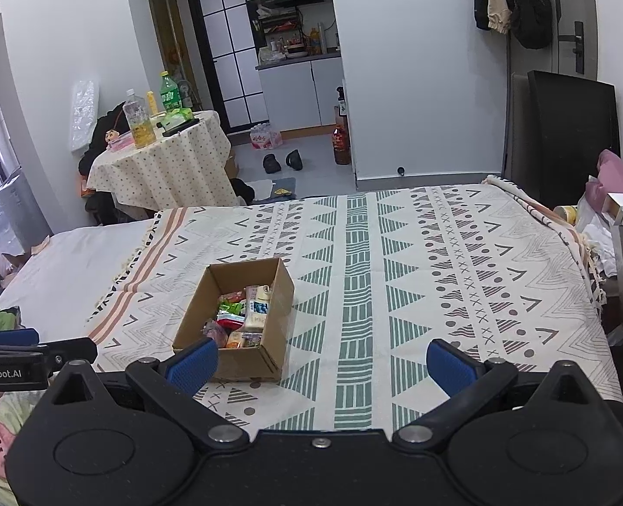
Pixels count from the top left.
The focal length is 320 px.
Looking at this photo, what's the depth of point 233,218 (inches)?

The camera is 37.6 inches from point 233,218.

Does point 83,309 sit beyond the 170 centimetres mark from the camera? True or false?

False

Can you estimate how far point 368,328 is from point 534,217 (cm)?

Straight line: 50.8 centimetres.

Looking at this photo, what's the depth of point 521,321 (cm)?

Depth: 46.4 centimetres.

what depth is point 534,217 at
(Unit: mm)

Depth: 650 millimetres.

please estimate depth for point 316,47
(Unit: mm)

About 2741 millimetres from the camera.

